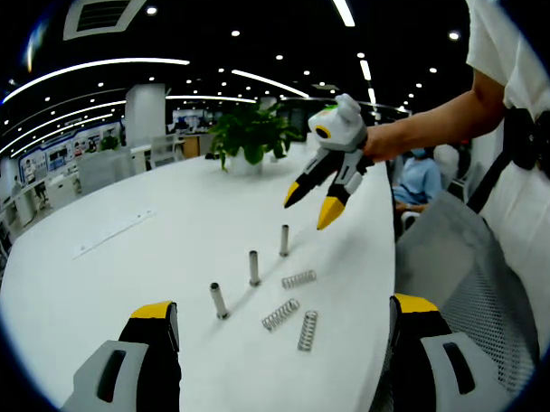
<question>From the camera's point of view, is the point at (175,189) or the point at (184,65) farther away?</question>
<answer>The point at (184,65)</answer>
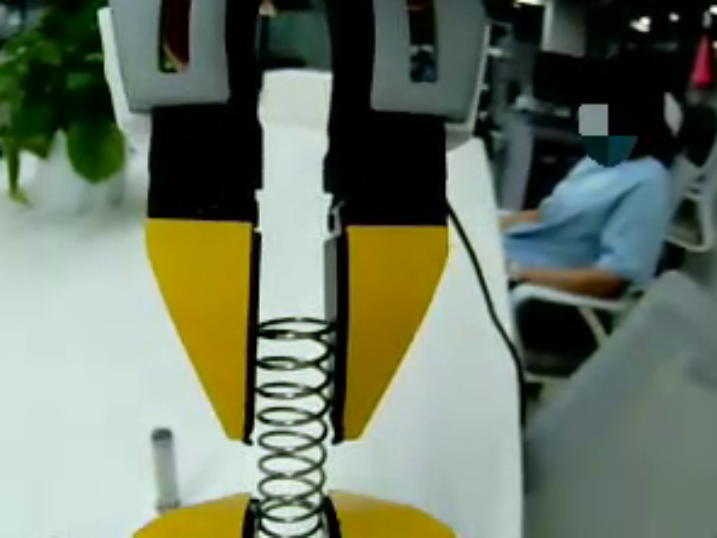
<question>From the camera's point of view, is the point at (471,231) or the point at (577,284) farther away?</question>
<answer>The point at (577,284)</answer>
